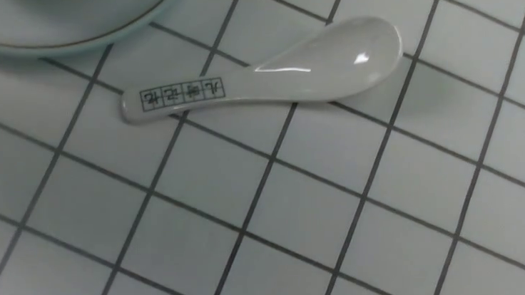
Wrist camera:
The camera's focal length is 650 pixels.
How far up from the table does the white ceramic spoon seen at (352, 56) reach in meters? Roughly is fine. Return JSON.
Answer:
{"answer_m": 0.03}
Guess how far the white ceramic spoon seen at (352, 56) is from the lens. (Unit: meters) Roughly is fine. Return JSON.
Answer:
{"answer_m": 0.31}
